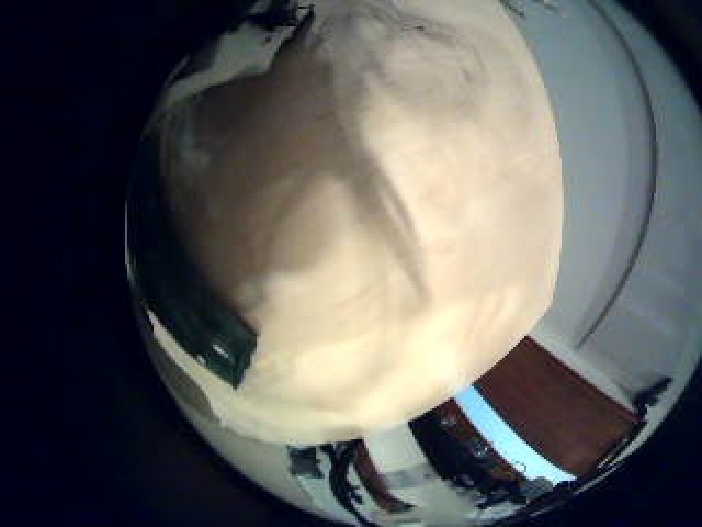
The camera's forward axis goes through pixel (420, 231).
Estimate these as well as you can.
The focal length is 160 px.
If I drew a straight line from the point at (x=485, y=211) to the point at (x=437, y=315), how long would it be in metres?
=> 0.062 m.
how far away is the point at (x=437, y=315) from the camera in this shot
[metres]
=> 0.086 m.
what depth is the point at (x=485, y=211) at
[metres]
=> 0.080 m.
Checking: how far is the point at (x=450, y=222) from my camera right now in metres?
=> 0.072 m.
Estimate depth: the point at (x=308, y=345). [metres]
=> 0.057 m.
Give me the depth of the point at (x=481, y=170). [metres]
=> 0.071 m.
